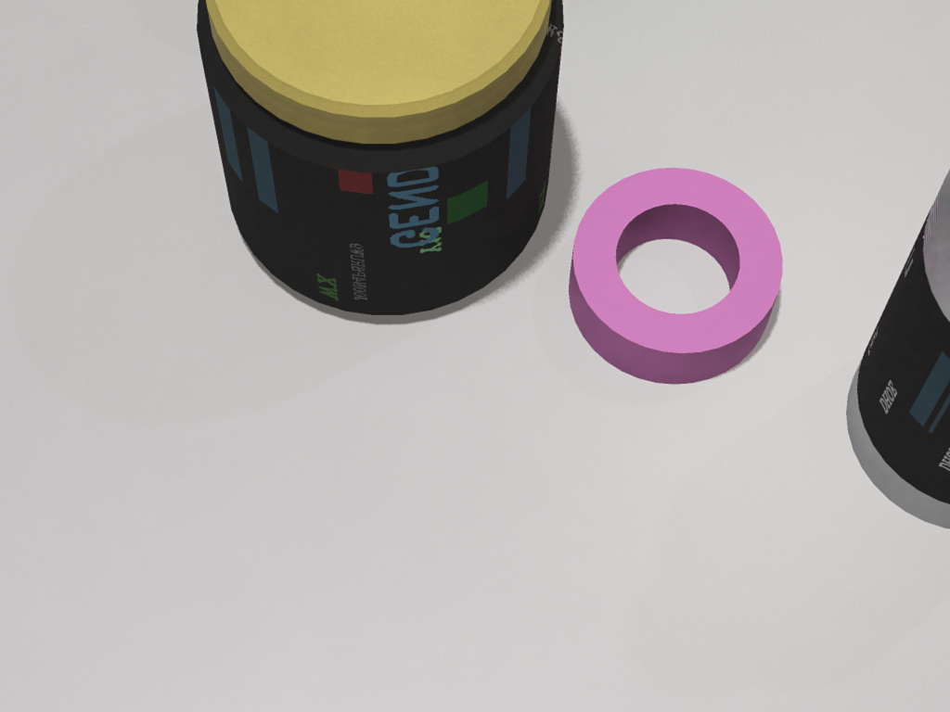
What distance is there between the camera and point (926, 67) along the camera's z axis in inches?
21.67

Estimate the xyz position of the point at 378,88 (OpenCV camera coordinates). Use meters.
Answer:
(-0.021, -0.059, 0.428)

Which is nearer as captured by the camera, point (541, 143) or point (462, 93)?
point (462, 93)

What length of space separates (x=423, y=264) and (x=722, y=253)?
8.5cm

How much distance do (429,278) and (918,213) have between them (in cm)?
13.9

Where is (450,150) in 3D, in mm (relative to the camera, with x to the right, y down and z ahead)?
(-6, -47, 443)

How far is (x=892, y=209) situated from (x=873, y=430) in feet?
0.256

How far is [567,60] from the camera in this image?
0.549 metres

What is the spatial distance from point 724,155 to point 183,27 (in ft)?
0.513

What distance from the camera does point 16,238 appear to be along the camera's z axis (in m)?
0.522

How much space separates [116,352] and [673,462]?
0.147 metres

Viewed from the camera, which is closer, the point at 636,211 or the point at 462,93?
the point at 462,93

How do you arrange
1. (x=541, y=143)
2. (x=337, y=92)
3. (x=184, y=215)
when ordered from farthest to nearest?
1. (x=184, y=215)
2. (x=541, y=143)
3. (x=337, y=92)

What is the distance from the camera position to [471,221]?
1.557 ft

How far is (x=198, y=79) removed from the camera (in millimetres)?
545

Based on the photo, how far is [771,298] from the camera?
497 millimetres

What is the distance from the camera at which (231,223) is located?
1.723ft

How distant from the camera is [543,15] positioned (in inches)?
17.28

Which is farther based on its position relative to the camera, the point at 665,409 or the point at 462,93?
the point at 665,409

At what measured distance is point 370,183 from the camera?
44.6 centimetres

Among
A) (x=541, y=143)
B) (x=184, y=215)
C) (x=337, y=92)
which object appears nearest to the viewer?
(x=337, y=92)

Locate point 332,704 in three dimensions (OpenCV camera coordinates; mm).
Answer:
(-34, 84, 470)

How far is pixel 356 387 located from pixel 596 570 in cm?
7.8
